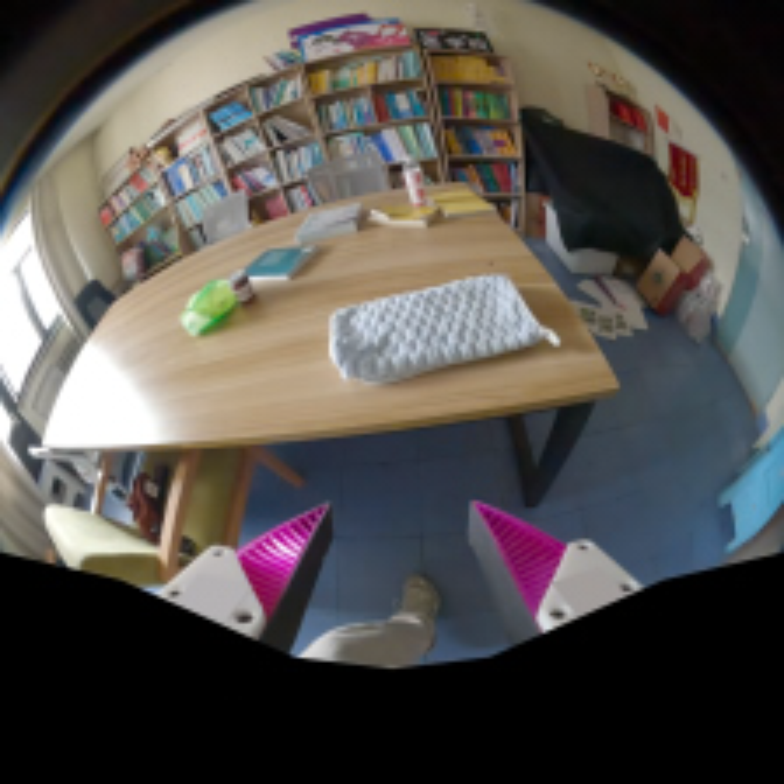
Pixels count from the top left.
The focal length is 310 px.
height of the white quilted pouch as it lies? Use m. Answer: It stands 0.052 meters high.
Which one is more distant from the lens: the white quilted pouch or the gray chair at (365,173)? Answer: The gray chair, I'd say.
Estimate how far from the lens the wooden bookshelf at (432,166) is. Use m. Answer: That's 1.819 meters.
